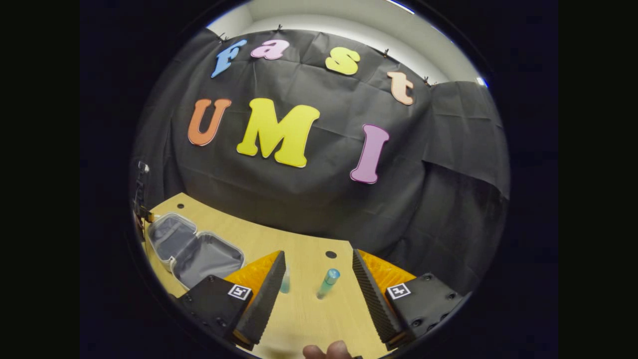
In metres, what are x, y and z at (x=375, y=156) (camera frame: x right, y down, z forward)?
(0.289, -0.217, 0.756)

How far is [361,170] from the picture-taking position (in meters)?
0.773

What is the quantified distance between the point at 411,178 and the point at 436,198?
0.212 m

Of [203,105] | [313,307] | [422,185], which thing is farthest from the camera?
[422,185]

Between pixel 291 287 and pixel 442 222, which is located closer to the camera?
pixel 291 287

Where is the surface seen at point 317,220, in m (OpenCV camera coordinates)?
(0.004, 0.151, 0.861)

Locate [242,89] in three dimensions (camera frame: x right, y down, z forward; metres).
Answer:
(-0.384, -0.626, 0.619)

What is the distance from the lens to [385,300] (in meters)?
0.065

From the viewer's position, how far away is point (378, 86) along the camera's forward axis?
64.4cm

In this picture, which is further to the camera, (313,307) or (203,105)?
(203,105)

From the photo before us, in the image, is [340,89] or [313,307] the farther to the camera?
[340,89]

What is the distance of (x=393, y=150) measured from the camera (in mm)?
761

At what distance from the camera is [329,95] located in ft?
2.158

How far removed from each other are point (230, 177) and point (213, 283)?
0.797 meters

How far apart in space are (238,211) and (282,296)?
58.6cm

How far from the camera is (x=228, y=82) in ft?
1.851

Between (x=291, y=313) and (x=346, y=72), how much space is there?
116.2cm

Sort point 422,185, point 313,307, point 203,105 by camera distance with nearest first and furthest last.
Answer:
point 313,307 → point 203,105 → point 422,185

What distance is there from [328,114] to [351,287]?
850 millimetres

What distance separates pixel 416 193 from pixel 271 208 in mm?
834

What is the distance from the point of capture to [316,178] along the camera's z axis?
30.36 inches

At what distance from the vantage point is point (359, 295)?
1.567 feet

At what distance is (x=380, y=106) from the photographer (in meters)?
0.685
